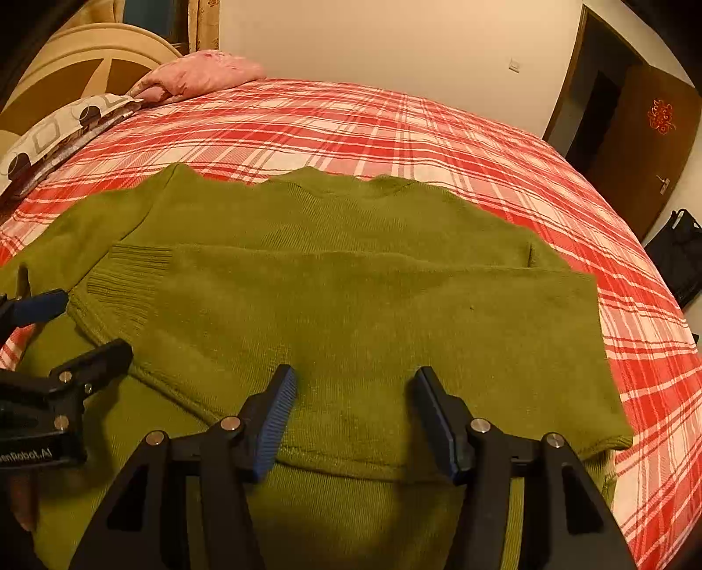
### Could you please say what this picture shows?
Black gripper jaws are positioned over a partly folded garment lying on a bed in a bedroom.

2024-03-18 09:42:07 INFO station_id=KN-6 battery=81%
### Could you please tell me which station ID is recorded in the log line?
The station ID is KN-6.

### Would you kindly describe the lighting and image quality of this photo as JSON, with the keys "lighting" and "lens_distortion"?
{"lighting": "warm indoor light", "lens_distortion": "noticeable wide-angle curvature"}

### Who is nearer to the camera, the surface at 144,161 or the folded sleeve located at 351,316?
the folded sleeve located at 351,316

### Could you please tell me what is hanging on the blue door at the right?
The door is actually brown, and it has a red ornament on it.

